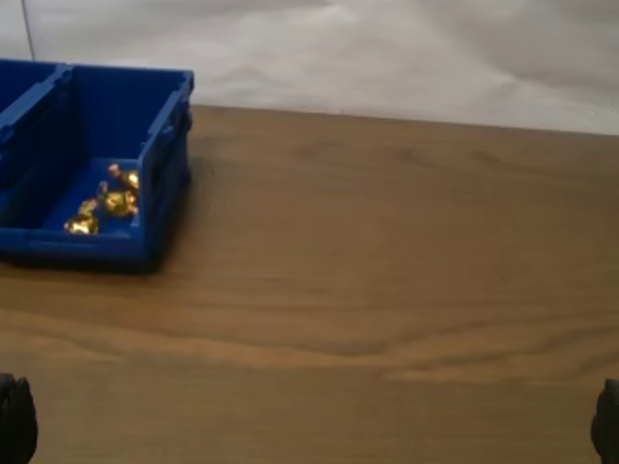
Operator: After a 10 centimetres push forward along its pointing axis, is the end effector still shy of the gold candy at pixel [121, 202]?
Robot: Yes
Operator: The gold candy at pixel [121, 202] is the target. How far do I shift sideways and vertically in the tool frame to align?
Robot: Left 14.7 centimetres, then down 13.3 centimetres
